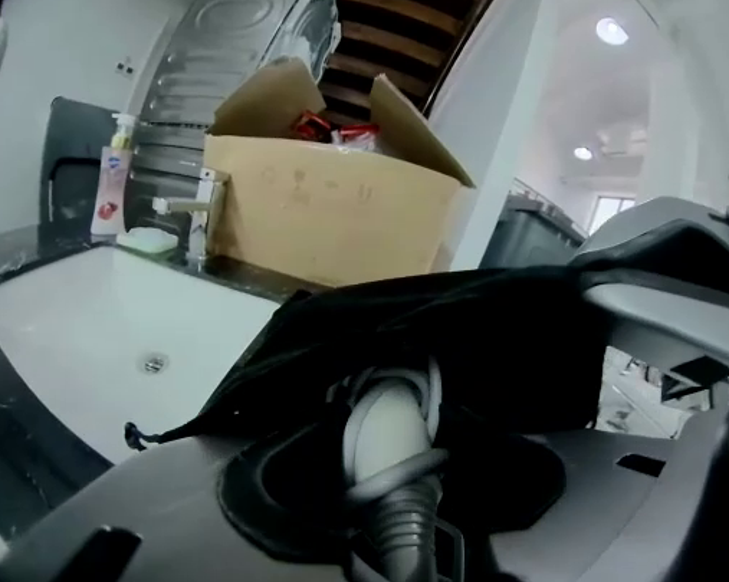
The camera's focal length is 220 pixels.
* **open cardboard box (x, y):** (x=327, y=210)
